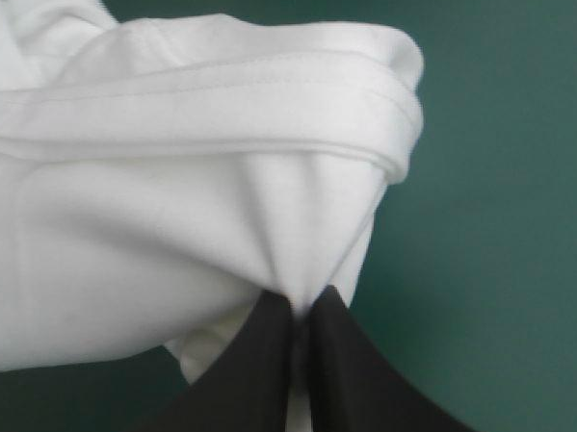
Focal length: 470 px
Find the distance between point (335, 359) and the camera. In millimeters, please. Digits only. 85
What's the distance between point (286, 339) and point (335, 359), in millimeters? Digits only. 13
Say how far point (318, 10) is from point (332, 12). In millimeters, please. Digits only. 7
